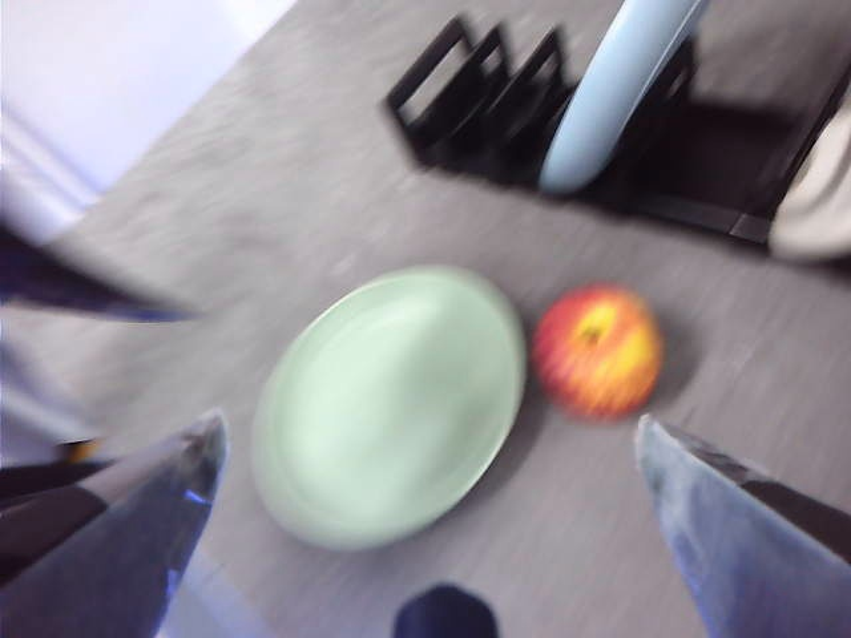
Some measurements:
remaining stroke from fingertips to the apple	19.7 centimeters
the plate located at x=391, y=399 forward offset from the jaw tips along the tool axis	27.8 centimeters
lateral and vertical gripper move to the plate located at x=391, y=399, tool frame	left: 3.2 centimeters and down: 14.6 centimeters
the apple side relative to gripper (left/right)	right
